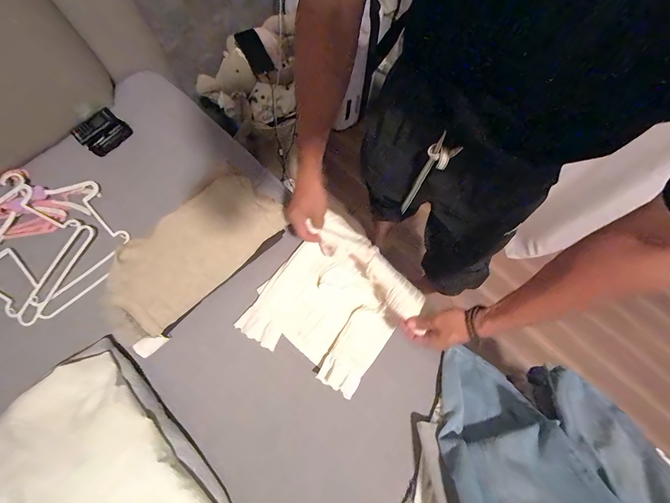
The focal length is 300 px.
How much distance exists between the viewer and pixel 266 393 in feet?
2.568

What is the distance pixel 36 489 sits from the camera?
18.79 inches

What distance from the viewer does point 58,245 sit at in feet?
2.206

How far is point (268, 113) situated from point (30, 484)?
3.363 ft

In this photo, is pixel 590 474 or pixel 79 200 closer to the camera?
pixel 590 474

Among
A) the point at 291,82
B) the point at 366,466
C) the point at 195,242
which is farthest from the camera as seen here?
the point at 291,82

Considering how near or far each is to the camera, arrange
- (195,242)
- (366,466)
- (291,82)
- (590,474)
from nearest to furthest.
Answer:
(590,474)
(195,242)
(366,466)
(291,82)

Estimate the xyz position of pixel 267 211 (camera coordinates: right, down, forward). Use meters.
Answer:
(-0.157, -0.092, 0.692)

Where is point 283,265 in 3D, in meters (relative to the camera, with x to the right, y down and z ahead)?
(-0.119, 0.031, 0.689)

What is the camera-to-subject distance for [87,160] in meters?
0.847

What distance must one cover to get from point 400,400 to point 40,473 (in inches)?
26.62

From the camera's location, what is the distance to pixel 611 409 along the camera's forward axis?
0.627 meters

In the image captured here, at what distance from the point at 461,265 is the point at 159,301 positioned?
66.5 centimetres

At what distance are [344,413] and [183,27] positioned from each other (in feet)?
4.145

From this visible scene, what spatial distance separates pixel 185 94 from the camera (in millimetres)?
1083

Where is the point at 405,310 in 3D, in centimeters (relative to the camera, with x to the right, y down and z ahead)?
(13.3, 11.1, 56.5)

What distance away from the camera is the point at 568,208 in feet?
3.521

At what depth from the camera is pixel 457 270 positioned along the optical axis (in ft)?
2.438

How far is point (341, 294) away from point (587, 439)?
0.516m

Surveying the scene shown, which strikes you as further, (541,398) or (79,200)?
(79,200)

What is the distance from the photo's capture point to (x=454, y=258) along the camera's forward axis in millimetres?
724

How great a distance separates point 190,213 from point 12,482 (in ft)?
1.692

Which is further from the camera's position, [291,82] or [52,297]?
[291,82]
